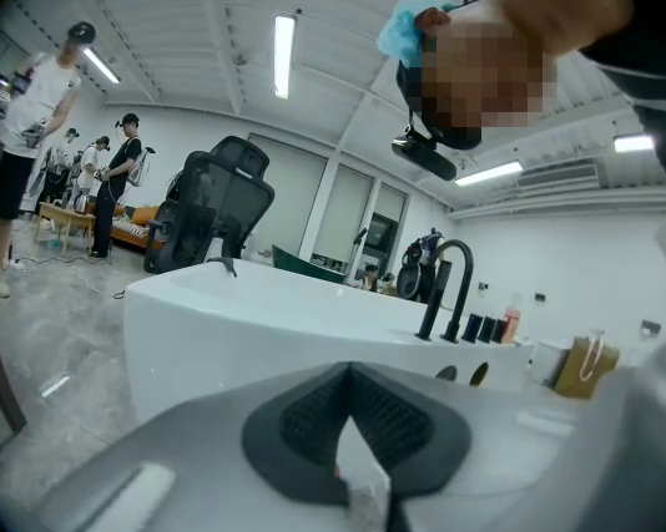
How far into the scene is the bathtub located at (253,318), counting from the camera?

0.27 meters

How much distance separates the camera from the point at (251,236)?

3.04 meters

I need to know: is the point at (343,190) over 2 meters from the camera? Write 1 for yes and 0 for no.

1

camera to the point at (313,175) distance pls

3.35 meters

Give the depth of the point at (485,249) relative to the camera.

3.16 meters

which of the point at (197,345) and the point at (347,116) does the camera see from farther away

the point at (347,116)

